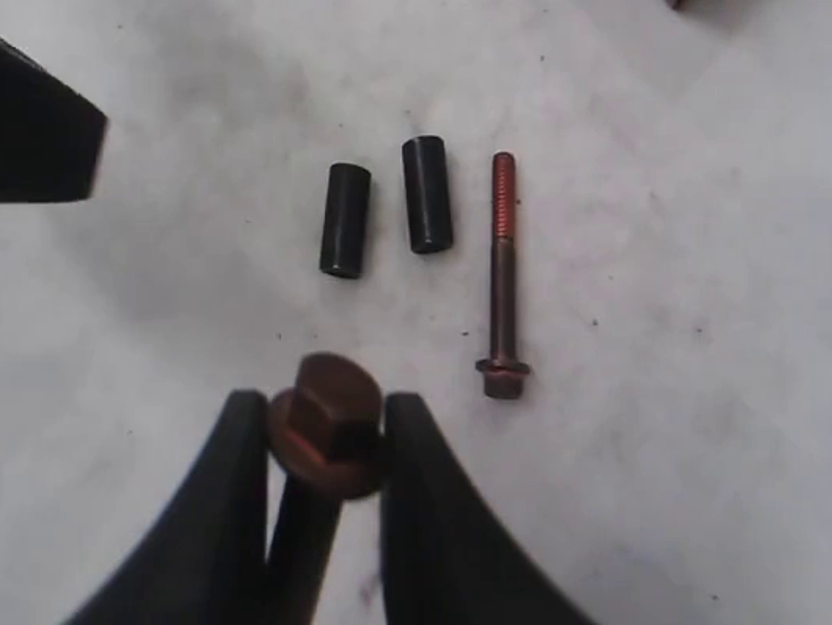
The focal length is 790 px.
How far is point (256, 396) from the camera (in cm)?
12.0
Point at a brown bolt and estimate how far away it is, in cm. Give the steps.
Pixel: (321, 421)
Opposite edges: (285, 488), (376, 490)
Apparent span = √((376 - 285)² + (490 - 488)²) = 91 px
True span ≈ 1.3 cm
Depth = focal length × true span / apparent span = 790 × 1.3 / 91 = 11.3 cm
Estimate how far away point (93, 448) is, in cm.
28.3
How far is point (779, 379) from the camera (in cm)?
24.6
